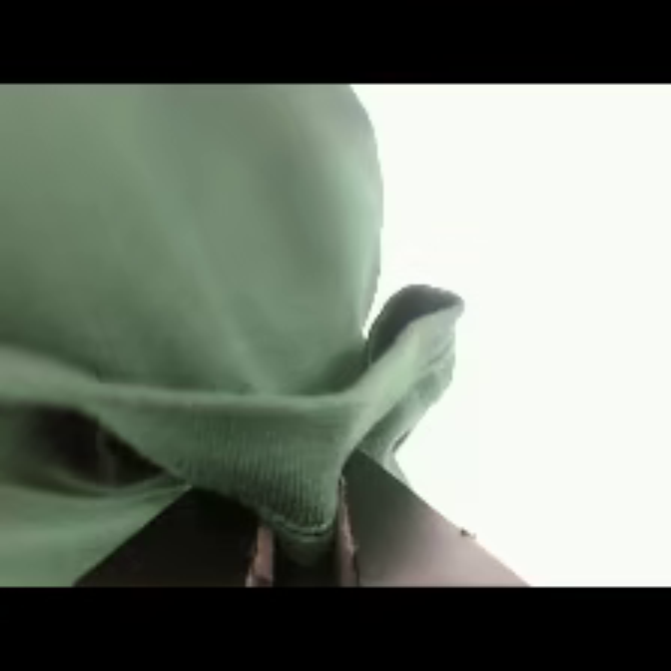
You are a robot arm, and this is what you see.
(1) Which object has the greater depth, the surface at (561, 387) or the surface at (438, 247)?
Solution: surface at (561, 387)
